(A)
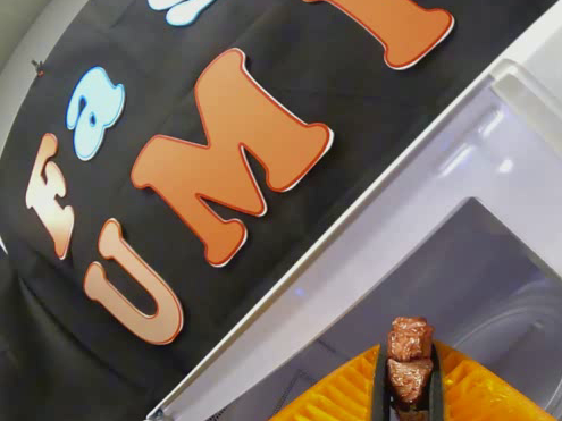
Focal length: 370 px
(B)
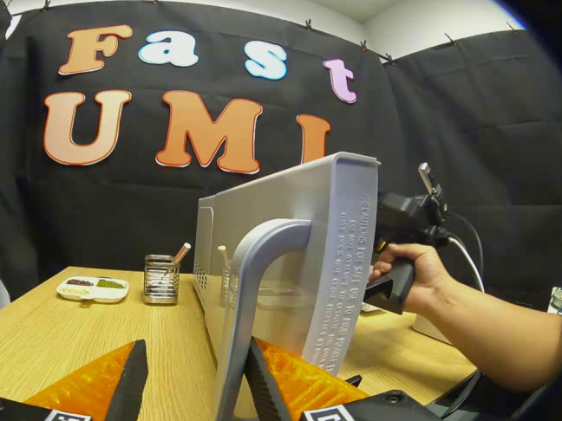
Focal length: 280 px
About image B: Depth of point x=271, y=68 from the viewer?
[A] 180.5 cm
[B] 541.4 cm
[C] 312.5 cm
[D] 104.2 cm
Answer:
D
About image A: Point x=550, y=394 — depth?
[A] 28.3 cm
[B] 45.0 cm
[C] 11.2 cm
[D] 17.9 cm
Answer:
D
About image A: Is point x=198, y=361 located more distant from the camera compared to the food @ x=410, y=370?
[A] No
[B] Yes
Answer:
B
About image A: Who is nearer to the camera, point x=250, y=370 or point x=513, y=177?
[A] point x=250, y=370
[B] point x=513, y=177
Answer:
B
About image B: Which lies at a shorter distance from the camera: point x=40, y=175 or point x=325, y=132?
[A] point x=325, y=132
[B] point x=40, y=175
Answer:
B
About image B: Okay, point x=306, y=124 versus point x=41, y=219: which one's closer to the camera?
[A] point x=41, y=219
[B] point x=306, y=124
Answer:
A
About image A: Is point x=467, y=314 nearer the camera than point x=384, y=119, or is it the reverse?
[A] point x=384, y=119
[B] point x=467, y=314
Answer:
B
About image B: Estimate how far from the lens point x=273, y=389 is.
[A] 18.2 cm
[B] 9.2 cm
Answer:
B
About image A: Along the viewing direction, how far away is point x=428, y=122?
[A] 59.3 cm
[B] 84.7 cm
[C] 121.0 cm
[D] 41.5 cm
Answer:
A
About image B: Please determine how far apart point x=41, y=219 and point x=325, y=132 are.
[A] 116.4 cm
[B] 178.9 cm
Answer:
A
